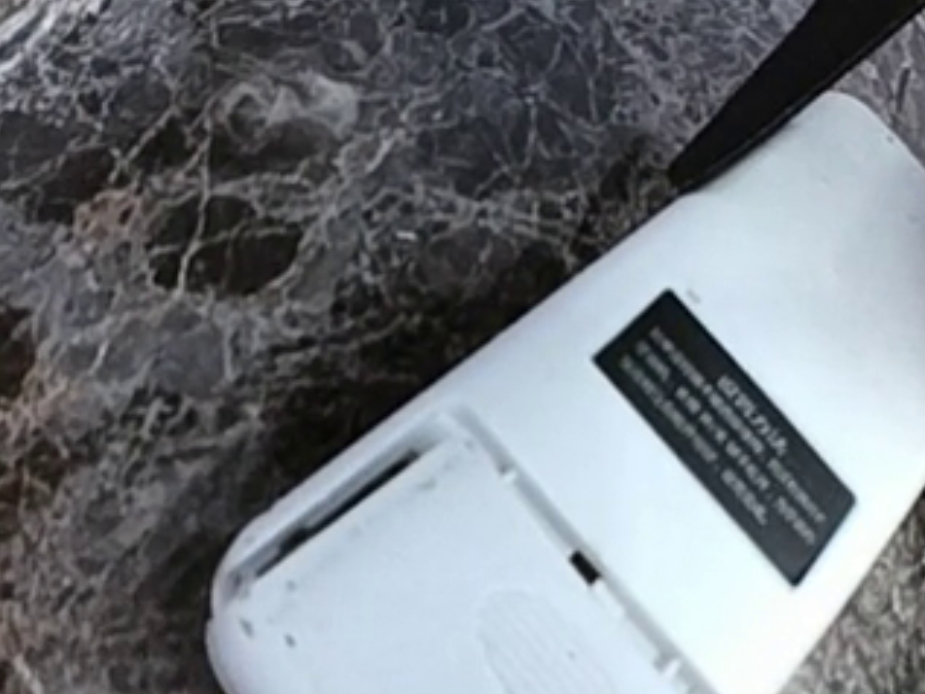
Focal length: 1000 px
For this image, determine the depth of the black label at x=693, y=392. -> Approximately 4.6 in.
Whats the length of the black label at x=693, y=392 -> close to 1.4 in
